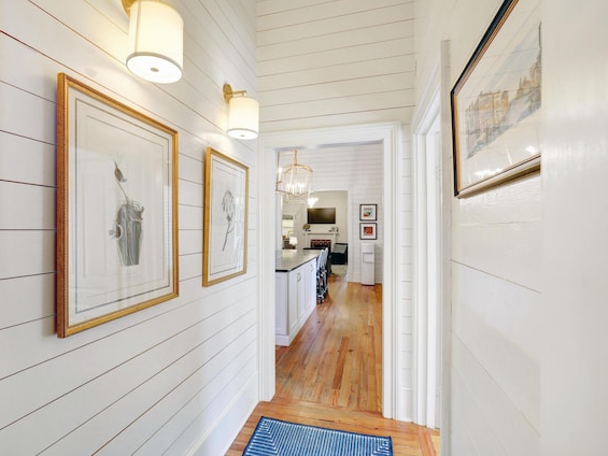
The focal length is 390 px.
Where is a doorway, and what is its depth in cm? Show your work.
Pixel: (271, 242)
Opposite edges: (329, 128), (385, 414)
Size in the image = sqrt((385 - 329)**2 + (414 - 128)**2) = 291 px
True size ~ 210.1 cm
Depth = focal length * true size / size in the image = 390 * 210.1 / 291 = 281.6 cm
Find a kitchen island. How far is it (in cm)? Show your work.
Pixel: (294, 291)
Opposite edges: (285, 345), (300, 250)
Size in the image = sqrt((300 - 285)**2 + (345 - 250)**2) = 96 px
True size ~ 104.7 cm
Depth = focal length * true size / size in the image = 390 * 104.7 / 96 = 425.3 cm
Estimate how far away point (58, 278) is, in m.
1.38
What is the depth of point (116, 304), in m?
1.58
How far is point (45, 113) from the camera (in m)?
1.37
